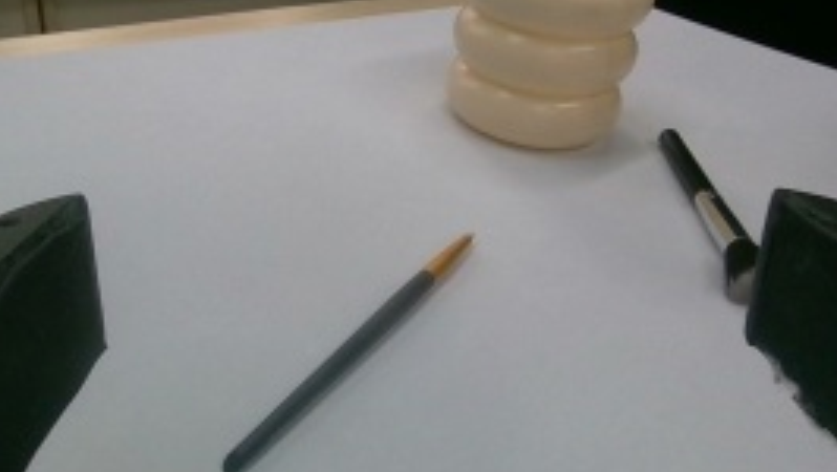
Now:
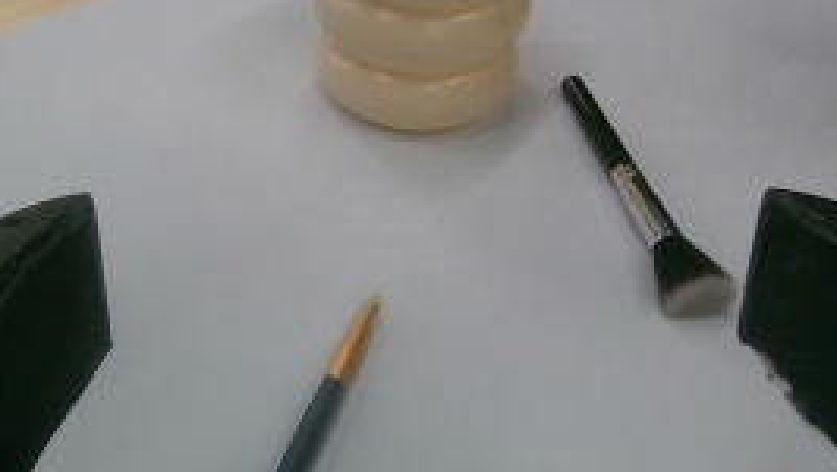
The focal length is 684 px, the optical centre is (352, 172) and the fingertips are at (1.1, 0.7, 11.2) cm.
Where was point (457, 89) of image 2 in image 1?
[566, 113]
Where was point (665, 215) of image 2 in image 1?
[737, 225]
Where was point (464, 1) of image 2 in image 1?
[580, 31]
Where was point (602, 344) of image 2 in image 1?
[663, 309]
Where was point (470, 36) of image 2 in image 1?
[582, 65]
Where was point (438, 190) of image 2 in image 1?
[536, 187]
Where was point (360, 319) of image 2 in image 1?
[456, 243]
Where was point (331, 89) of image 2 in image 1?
[457, 106]
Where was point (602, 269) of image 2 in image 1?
[673, 260]
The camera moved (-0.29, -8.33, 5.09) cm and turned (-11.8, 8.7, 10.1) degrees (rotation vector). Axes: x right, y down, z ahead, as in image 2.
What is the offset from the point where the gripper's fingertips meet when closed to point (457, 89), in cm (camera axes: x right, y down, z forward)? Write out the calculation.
Match in image 1: (566, 113)
Lens distortion: small
Without the rotation = (566, 113) rotated by (11.8, -8.7, -10.1) degrees = (437, -57)
Parallax in y = -57 - 89 = -146 px
Pixels from centre = -57 - 172 = -229 px
Depth = (focal length * move down - pixels from centre * move ahead) / parallax = (684 * (-8.33) - (-229) * 5.09) / (-146) = (-5697.72 - (-1165.61)) / (-146) = -4532.11 / (-146) = 31.0 cm
Right of the camera = (x - centre x) * depth / focal length = (457 - 352) * 31.0 / 684 = 4.8 cm
Down from the camera = (y - centre y) * depth / focal length = (89 - 172) * 31.0 / 684 = -3.8 cm
Offset = (right, down, depth) - fingertips = (4.8, -3.8, 31.0) - (1.1, 0.7, 11.2) = (3.7, -4.5, 19.8) cm
Would closing now pinch that exact spot? no
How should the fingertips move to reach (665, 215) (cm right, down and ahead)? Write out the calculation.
Match in image 1: (737, 225)
Lens distortion: small
Without the rotation = (737, 225) rotated by (11.8, -8.7, -10.1) degrees = (606, 29)
Parallax in y = 29 - 215 = -186 px
Pixels from centre = 29 - 172 = -143 px
Depth = (focal length * move down - pixels from centre * move ahead) / parallax = (684 * (-8.33) - (-143) * 5.09) / (-186) = (-5697.72 - (-727.87)) / (-186) = -4969.85 / (-186) = 26.7 cm
Right of the camera = (x - centre x) * depth / focal length = (665 - 352) * 26.7 / 684 = 12.2 cm
Down from the camera = (y - centre y) * depth / focal length = (215 - 172) * 26.7 / 684 = 1.7 cm
Offset = (right, down, depth) - fingertips = (12.2, 1.7, 26.7) - (1.1, 0.7, 11.2) = (11.1, 1.0, 15.5) cm
Would closing now pinch that exact spot? no
